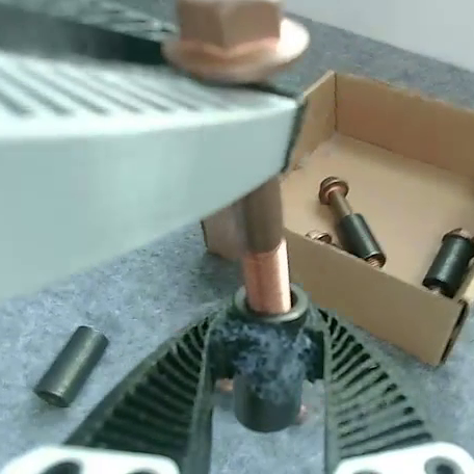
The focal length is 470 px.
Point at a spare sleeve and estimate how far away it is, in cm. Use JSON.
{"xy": [72, 365], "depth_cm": 22.4}
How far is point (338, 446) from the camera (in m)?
0.079
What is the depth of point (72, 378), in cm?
21.9
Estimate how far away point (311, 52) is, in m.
0.509
